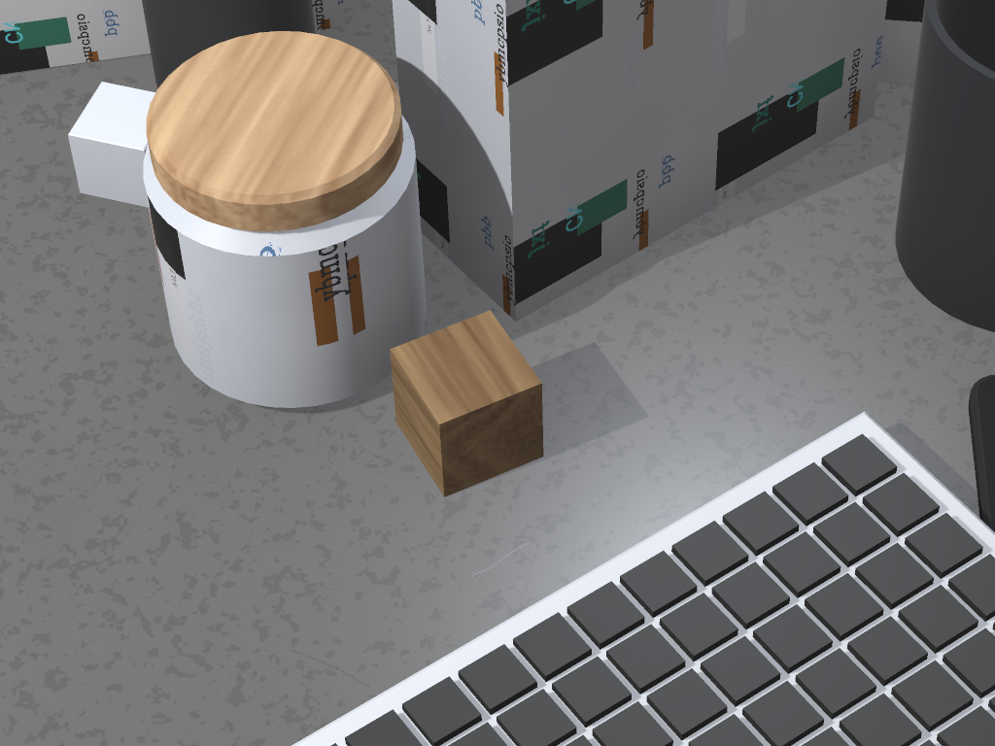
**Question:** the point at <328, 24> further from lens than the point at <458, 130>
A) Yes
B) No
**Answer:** A

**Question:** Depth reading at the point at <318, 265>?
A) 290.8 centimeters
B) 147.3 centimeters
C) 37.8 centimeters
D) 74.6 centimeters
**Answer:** D

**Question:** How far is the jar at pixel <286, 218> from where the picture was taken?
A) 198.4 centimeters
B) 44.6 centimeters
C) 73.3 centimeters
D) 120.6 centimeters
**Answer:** C

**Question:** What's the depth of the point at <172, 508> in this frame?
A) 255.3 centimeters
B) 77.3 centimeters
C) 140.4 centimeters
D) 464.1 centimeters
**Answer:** B

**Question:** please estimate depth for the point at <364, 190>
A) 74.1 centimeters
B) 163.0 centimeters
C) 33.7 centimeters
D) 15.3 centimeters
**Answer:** A

